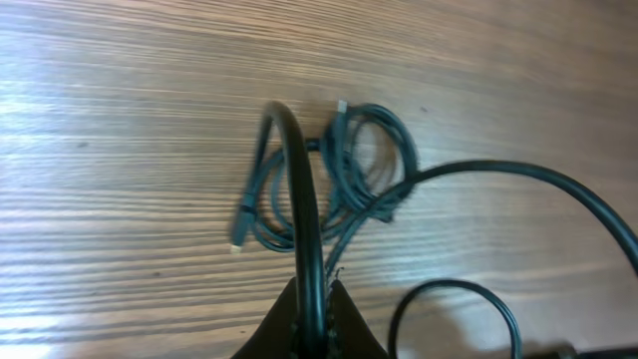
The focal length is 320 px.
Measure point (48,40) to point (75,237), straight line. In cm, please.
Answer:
Approx. 13.6 centimeters
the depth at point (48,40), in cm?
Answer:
Approx. 21.3 centimeters
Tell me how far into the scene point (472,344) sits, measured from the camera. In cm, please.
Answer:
Approx. 38.4 centimeters
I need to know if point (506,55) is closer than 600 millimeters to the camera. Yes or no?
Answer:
Yes
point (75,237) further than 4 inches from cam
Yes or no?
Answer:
Yes
